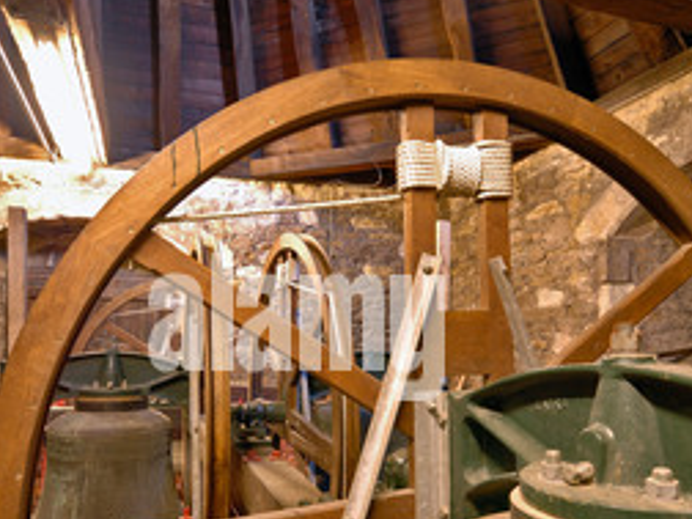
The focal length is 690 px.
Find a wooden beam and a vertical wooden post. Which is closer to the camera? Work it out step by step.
Wooden beam: at (262, 322), depth ≈ 136.1 cm
Vertical wooden post: at (492, 248), depth ≈ 152.4 cm
Depths: 136.1 < 152.4
Closer: wooden beam
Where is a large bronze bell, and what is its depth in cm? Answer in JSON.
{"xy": [108, 459], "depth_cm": 252.6}
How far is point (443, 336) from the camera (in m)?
1.419
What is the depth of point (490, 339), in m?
1.483
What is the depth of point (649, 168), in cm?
153.0
